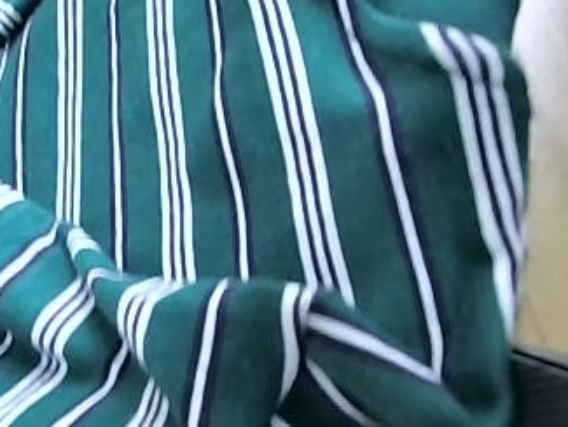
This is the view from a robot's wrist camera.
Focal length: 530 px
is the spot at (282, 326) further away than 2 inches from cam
Yep.
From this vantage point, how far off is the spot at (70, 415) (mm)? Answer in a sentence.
The estimated depth of the spot at (70, 415) from the camera is 110 millimetres.
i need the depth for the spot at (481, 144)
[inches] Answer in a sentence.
The distance between the lens and the spot at (481, 144) is 4.3 inches.
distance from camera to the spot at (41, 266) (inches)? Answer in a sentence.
The camera is separated from the spot at (41, 266) by 4.9 inches.
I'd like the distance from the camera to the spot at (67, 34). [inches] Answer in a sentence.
From the viewpoint of this photo, the spot at (67, 34) is 7.2 inches away.
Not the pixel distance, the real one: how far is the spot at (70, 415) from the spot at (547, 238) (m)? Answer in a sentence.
The segment joining the spot at (70, 415) and the spot at (547, 238) has a length of 0.104 metres.
